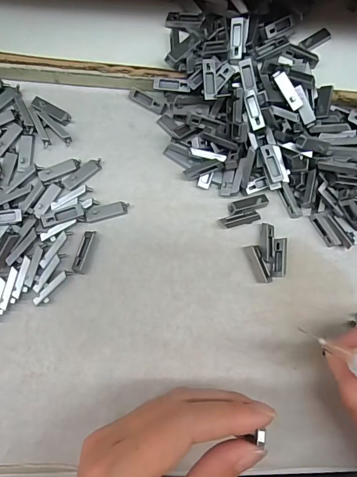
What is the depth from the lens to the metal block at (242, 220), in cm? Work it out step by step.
Opposite edges: (220, 223), (260, 215)
Actual size across the view ≈ 2.5 cm
Apparent size = √((260 - 220)² + (223 - 215)²) = 41 px
Focal length ≈ 380 px
Depth = focal length × actual size / apparent size = 380 × 2.5 / 41 = 23.2 cm
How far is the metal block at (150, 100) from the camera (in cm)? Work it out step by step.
Opposite edges: (131, 89), (168, 108)
Actual size across the view ≈ 2.7 cm
Apparent size = √((168 - 131)² + (108 - 89)²) = 42 px
Depth = focal length × actual size / apparent size = 380 × 2.7 / 42 = 24.4 cm
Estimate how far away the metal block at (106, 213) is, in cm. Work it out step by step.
Opposite edges: (84, 216), (128, 205)
Actual size across the view ≈ 2.8 cm
Apparent size = √((128 - 84)² + (216 - 205)²) = 45 px
Depth = focal length × actual size / apparent size = 380 × 2.8 / 45 = 23.6 cm
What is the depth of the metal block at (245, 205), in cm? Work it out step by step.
Opposite edges: (227, 209), (268, 199)
Actual size across the view ≈ 2.6 cm
Apparent size = √((268 - 227)² + (209 - 199)²) = 42 px
Depth = focal length × actual size / apparent size = 380 × 2.6 / 42 = 23.5 cm
